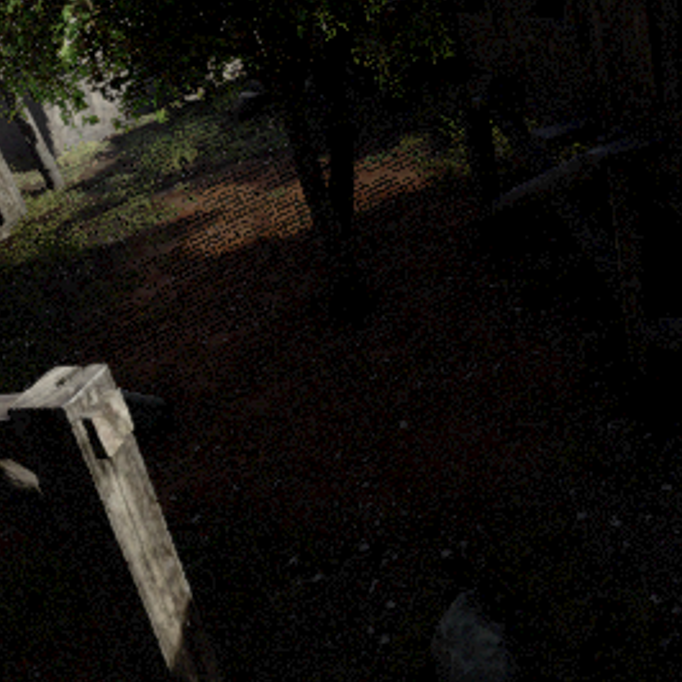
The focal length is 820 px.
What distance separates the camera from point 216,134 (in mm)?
23420

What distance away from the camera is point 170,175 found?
70.5 feet

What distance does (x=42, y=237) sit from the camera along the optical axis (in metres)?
19.5

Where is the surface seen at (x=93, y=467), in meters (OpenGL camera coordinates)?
(-0.98, -0.44, -3.44)

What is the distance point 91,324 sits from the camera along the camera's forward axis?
15172 mm

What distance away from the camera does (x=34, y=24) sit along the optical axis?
19.2ft

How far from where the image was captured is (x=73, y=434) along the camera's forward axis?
132 inches

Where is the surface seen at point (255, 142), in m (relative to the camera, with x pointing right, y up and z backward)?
(-2.42, 5.74, -22.25)

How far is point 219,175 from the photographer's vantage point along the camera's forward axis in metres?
20.3

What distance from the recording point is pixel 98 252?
18.0m

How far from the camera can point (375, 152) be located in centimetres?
1909
